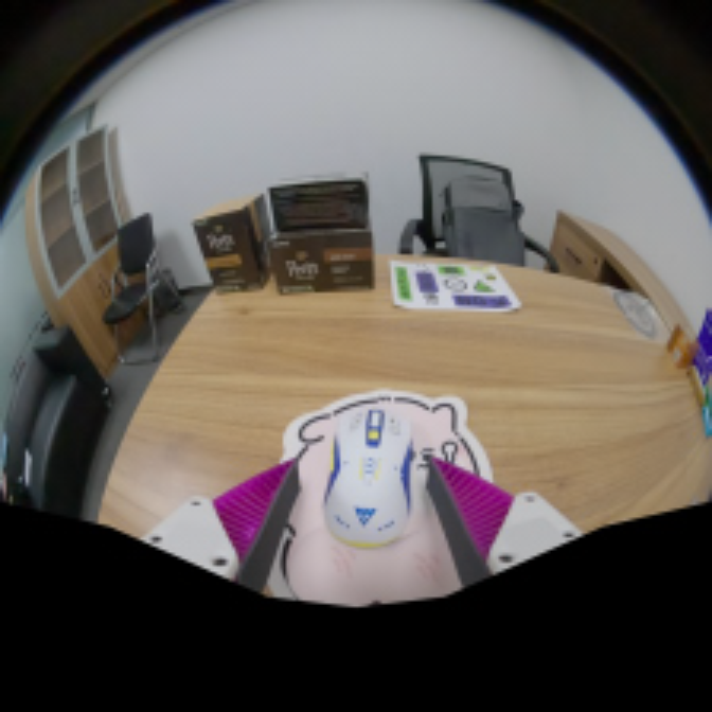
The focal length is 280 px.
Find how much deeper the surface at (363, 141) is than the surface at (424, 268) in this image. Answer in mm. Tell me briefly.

678 millimetres.

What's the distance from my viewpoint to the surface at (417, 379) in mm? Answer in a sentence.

The depth is 295 millimetres.

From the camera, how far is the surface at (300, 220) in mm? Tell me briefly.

Looks like 354 millimetres.

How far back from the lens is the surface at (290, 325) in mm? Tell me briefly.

Looks like 373 millimetres.

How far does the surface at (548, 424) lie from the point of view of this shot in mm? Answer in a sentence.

It's 238 millimetres away.

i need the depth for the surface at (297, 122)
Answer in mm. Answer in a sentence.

It's 1057 millimetres away.

